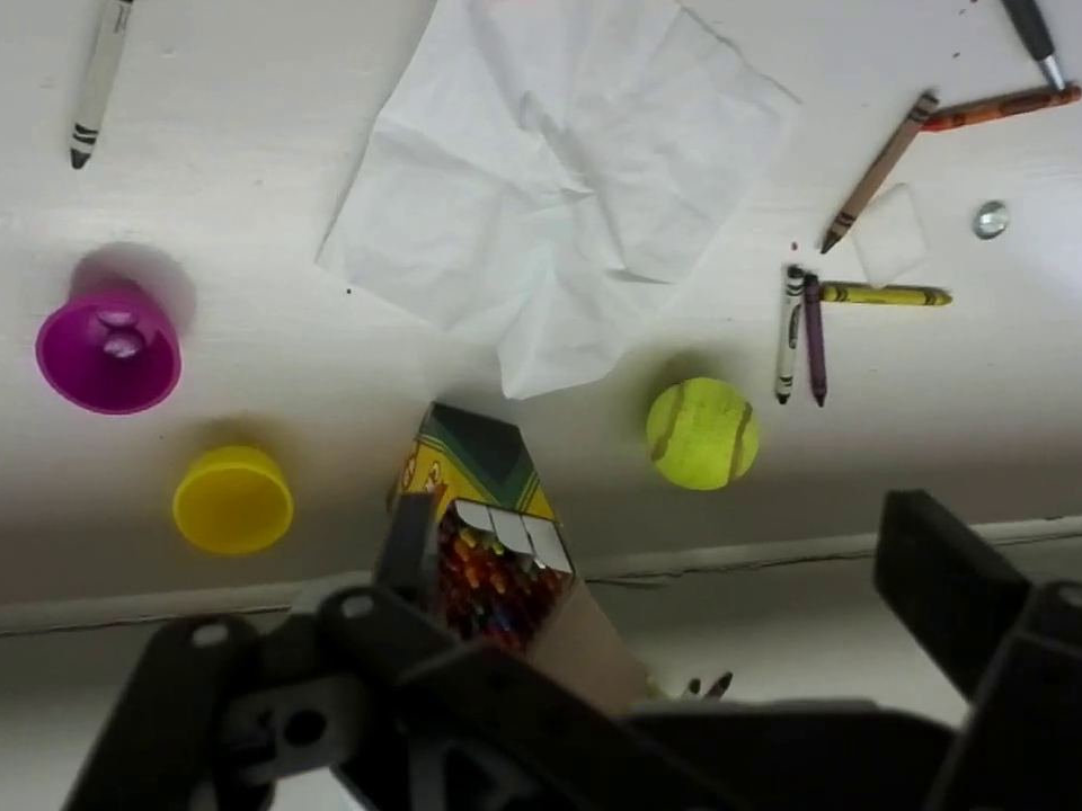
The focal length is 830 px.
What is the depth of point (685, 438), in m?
0.435
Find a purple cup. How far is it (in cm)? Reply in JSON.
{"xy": [109, 347], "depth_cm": 38.8}
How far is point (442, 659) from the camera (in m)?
0.097
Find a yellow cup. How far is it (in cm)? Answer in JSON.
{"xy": [232, 500], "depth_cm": 42.6}
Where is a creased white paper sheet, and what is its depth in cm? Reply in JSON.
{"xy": [557, 203], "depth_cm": 39.3}
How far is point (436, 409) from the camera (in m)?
0.446
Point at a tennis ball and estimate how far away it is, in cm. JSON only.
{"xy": [703, 433], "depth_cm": 43.3}
